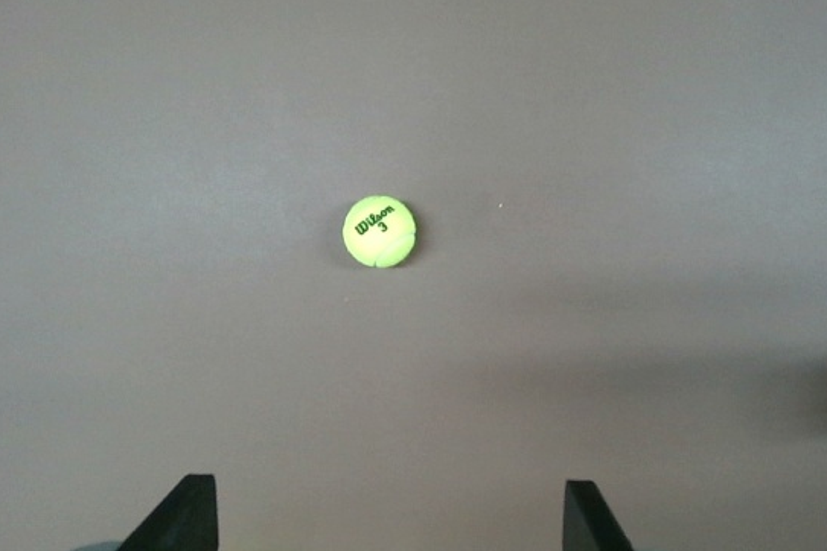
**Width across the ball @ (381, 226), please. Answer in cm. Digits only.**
6.6

